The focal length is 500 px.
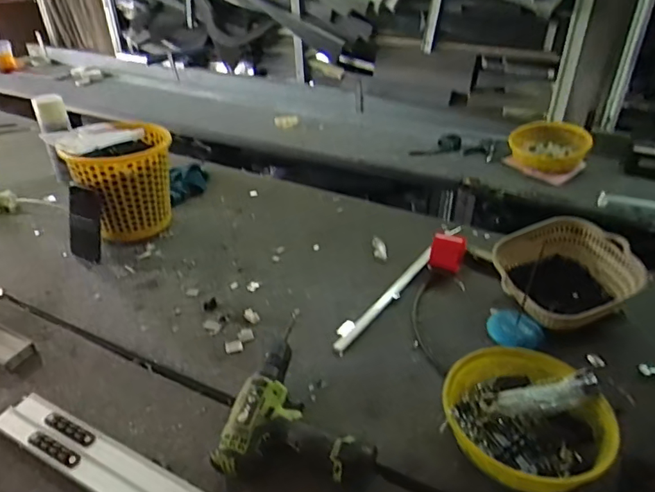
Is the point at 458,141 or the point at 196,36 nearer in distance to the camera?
the point at 458,141

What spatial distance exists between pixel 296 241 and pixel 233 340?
1.006 ft

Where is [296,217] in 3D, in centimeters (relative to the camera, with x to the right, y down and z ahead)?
(-7.3, -6.6, 114.8)

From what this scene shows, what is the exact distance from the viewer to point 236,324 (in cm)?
83.3

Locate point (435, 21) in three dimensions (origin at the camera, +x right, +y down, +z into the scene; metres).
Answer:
(0.412, -0.853, 1.892)

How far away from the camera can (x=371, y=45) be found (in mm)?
2052

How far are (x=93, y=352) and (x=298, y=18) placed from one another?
181.8 centimetres

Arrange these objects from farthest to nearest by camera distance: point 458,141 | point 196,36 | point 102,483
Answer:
1. point 196,36
2. point 458,141
3. point 102,483

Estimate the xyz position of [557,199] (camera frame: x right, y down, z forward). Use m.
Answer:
(0.690, -0.139, 1.493)

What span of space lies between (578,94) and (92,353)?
167.4 centimetres

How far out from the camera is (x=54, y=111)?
122.7cm

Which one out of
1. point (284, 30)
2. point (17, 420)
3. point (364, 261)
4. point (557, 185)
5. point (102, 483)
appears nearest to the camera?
point (102, 483)

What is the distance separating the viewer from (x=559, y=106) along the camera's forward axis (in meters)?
1.777

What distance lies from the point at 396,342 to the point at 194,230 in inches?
21.11

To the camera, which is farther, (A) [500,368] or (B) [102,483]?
(A) [500,368]

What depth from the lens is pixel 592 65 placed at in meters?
1.647

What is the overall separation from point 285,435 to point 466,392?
25.2 centimetres

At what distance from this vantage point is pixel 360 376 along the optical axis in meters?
0.735

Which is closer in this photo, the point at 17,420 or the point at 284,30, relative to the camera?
the point at 17,420

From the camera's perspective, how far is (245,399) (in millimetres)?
637

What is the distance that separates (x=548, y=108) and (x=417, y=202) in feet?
1.889

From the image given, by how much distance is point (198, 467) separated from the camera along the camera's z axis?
618mm

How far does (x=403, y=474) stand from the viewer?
609 millimetres
